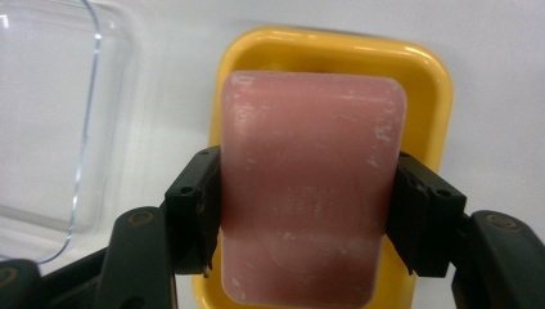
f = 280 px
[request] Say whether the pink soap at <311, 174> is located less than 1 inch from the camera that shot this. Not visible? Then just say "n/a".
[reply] no
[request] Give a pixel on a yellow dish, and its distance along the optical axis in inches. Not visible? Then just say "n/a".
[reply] <428, 83>, 4.2 inches
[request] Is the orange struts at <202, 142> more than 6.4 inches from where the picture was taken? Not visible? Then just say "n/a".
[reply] n/a
